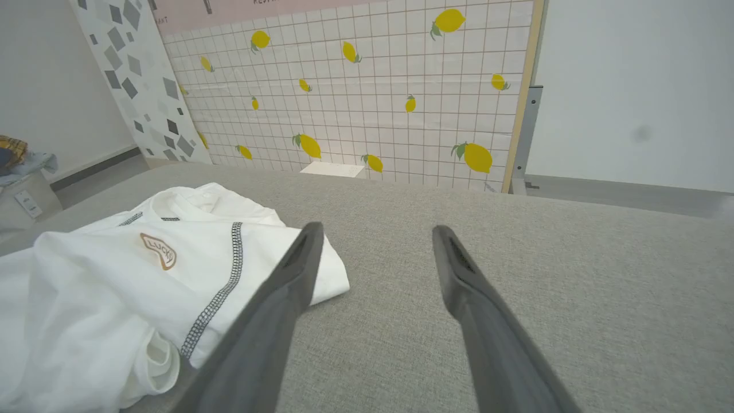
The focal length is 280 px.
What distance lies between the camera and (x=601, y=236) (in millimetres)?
283

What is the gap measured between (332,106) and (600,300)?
2.919 feet

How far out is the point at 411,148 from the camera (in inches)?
36.22

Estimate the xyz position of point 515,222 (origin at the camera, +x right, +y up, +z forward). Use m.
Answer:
(0.165, -0.018, 0.313)

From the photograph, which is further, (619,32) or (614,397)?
(619,32)

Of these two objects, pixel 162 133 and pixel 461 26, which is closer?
pixel 461 26

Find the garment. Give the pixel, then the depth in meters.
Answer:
(114, 286), 0.180 meters

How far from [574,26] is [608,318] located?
87.5 cm

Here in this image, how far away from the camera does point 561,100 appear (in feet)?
2.766

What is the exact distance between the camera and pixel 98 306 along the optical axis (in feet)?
0.576

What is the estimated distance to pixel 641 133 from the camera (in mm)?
805

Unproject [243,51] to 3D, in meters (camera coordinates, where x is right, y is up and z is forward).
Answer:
(-0.428, 0.535, 0.965)

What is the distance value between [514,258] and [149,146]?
1821 millimetres

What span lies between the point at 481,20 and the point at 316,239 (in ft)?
2.604

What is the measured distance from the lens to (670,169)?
82.3 cm

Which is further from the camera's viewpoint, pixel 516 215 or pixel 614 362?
pixel 516 215

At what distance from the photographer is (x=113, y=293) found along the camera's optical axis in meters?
0.182

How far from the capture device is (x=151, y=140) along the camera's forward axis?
56.68 inches
